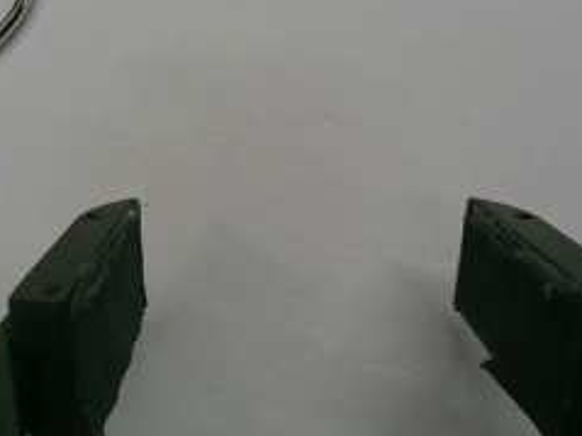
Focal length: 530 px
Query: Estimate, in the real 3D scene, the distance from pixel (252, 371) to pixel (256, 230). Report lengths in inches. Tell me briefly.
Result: As the crow flies, pixel (252, 371) to pixel (256, 230) is 1.2 in.
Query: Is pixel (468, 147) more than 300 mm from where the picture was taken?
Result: No
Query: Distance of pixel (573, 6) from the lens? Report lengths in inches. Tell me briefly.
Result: The distance between the lens and pixel (573, 6) is 6.4 in.
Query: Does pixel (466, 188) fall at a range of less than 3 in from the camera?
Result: No
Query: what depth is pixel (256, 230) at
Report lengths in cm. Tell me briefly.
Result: The camera is separated from pixel (256, 230) by 12.1 cm.
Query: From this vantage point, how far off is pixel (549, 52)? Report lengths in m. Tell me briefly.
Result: The distance from the camera to pixel (549, 52) is 0.154 m.
